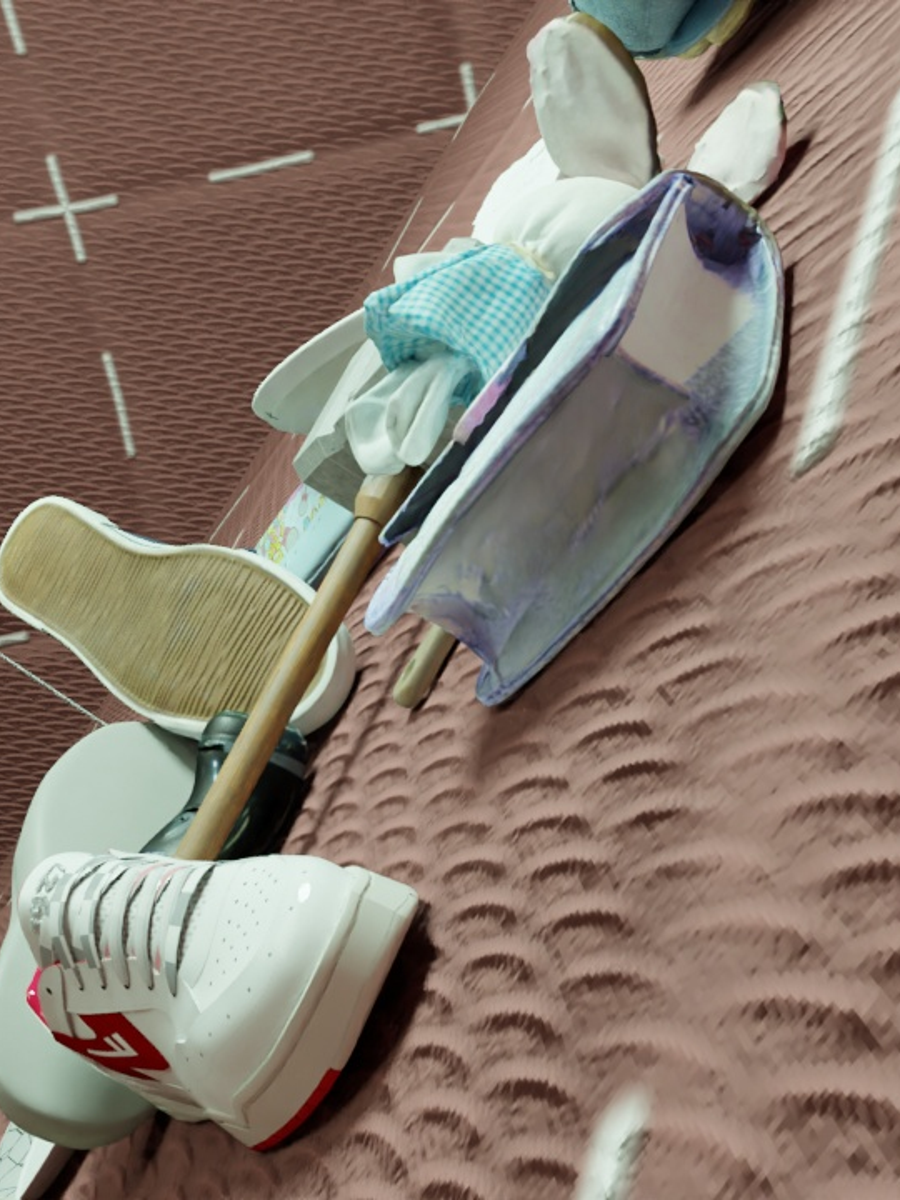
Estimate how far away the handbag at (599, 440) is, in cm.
51.6
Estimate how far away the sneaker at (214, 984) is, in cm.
53.6
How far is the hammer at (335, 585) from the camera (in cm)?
69.9
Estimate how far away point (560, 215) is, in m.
0.56
